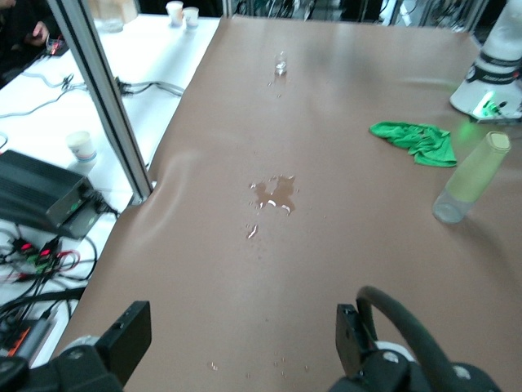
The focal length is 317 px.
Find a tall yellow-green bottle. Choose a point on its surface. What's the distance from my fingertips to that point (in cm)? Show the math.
Where the fingertips would meet: at (243, 319), depth ≈ 16.4 cm
Tall yellow-green bottle: at (469, 175), depth ≈ 66.9 cm
Forward = object depth - fingertip depth = 66.9 - 16.4 = 50.5 cm
Right of the fingertips ≈ 45.0 cm
Down from the fingertips ≈ -11.2 cm
Distance = √(forward² + right² + down²) = √(50.5² + 45.0² + (-11.2)²) = 68.6 cm
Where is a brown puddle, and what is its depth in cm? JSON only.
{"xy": [284, 192], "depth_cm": 83.4}
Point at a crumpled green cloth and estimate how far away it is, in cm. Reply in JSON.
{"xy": [415, 139], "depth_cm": 93.4}
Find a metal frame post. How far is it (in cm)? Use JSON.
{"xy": [103, 98], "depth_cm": 57.8}
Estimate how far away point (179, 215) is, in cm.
77.7
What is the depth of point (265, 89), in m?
1.158
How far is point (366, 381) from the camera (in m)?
0.089
